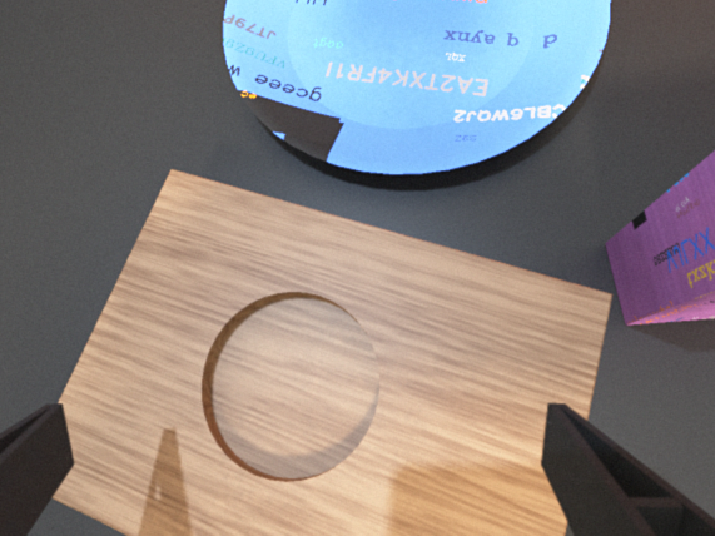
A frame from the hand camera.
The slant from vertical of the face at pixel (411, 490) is 90°.
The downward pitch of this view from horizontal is 74°.
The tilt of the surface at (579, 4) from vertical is 63°.
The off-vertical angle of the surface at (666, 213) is 0°.
